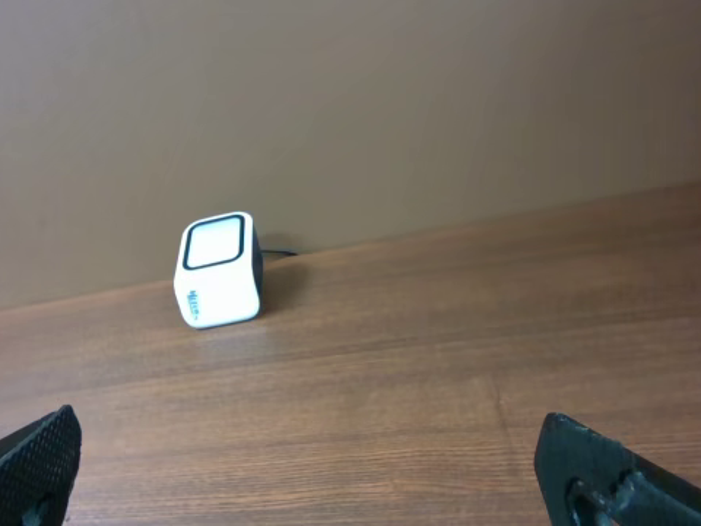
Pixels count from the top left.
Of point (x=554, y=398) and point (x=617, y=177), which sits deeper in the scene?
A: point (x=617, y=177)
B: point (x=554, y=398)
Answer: A
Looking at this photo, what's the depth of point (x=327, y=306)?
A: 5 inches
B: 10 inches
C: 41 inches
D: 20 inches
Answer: D
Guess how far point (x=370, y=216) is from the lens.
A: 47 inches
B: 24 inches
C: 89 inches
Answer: B
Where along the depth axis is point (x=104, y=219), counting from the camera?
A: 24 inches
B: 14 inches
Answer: A
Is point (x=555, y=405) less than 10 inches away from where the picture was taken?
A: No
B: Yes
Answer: A
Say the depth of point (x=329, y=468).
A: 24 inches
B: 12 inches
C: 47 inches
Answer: B
